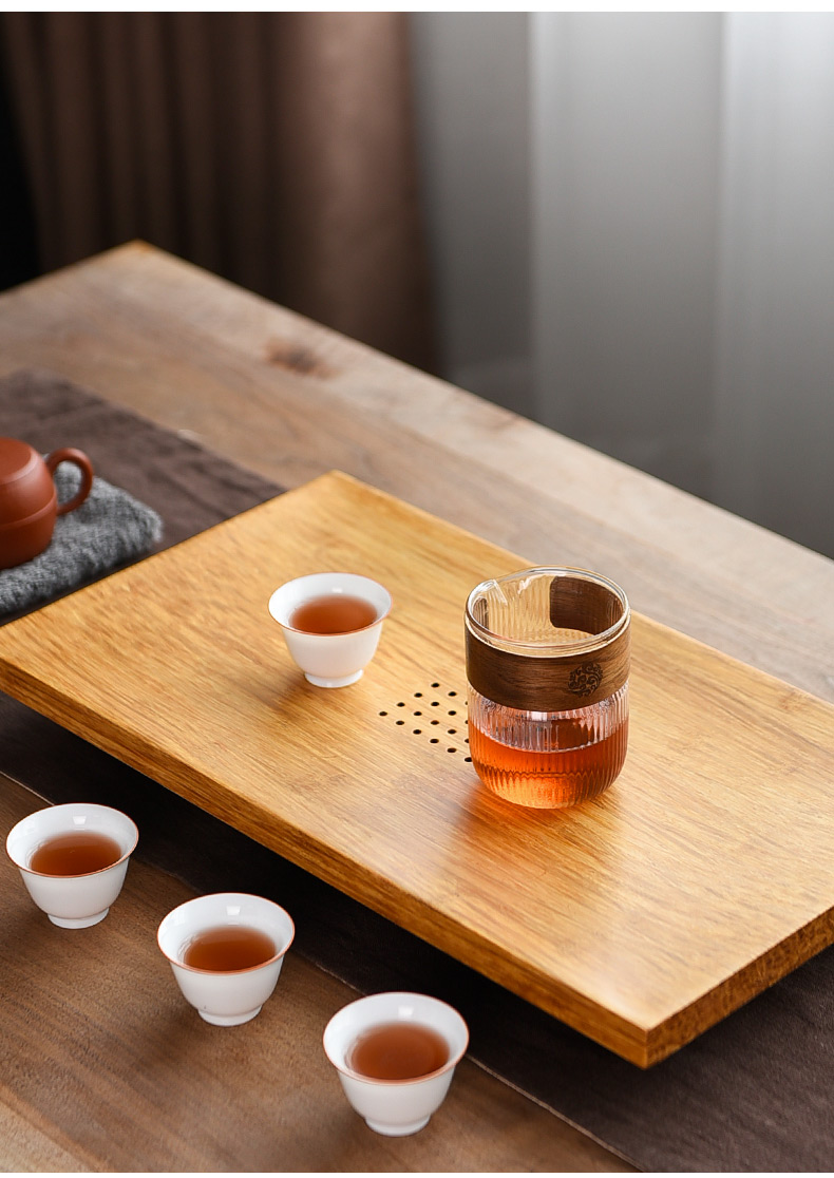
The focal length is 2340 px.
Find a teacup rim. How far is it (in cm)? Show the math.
Location: (413, 1078)
Edge pixels: (324, 1048), (468, 1034)
Apparent size = √((468 − 324)² + (1048 − 1034)²) = 145 px
Real size ≈ 6.0 cm
Depth = focal length × real size ÷ apparent size = 2340 × 6.0 ÷ 145 = 96.8 cm
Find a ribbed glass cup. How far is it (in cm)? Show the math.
Location: (548, 681)
Edge pixels: (548, 568), (548, 809)
Apparent size = 809 − 568 = 241 px
Real size ≈ 11.1 cm
Depth = focal length × real size ÷ apparent size = 2340 × 11.1 ÷ 241 = 107.8 cm
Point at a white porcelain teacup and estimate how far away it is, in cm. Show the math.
Location: (399, 1094)
Edge pixels: (395, 992), (395, 1136)
Apparent size = 1136 − 992 = 144 px
Real size ≈ 6.1 cm
Depth = focal length × real size ÷ apparent size = 2340 × 6.1 ÷ 144 = 99.1 cm
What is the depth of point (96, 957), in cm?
109.8
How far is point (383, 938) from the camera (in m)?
1.103
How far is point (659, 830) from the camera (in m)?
1.074
